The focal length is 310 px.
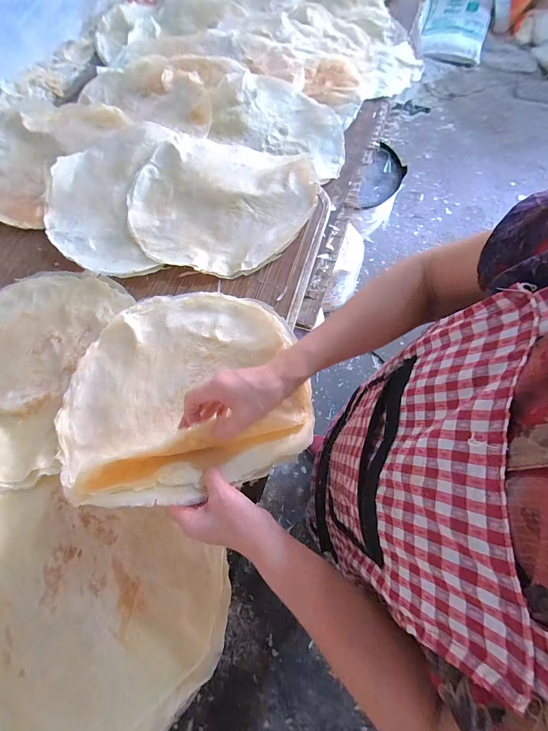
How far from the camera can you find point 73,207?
0.584m

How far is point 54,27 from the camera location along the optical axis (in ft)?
2.476

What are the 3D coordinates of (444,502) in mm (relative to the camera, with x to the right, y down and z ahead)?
(112, 90, 202)

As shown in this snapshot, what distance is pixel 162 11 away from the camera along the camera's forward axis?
0.831 meters

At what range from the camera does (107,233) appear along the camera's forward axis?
57.3 cm

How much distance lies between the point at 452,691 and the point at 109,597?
15.19 inches

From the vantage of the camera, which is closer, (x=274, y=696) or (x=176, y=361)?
(x=176, y=361)

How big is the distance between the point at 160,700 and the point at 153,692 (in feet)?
0.037

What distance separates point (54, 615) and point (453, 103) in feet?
8.992

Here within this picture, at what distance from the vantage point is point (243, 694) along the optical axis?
92.8cm

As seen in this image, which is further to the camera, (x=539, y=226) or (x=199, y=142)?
(x=199, y=142)

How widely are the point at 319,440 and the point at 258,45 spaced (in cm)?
116.9

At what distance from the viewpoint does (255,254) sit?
21.34 inches

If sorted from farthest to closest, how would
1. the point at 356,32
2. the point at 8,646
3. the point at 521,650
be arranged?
the point at 356,32 > the point at 8,646 > the point at 521,650

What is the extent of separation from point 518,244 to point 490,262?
0.024 m

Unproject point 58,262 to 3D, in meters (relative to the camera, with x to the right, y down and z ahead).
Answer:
(-0.392, -0.188, 0.560)

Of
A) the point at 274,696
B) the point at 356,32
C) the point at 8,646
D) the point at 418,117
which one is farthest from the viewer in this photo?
the point at 418,117

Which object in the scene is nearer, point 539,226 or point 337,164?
point 539,226

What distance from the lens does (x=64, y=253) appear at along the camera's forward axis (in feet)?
1.802

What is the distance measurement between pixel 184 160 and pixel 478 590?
747 millimetres

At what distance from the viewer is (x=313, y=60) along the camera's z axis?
0.752 metres

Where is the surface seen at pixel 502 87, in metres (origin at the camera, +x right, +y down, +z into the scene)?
(1.368, -1.661, 1.844)

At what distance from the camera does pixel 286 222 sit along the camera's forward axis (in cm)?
57.1
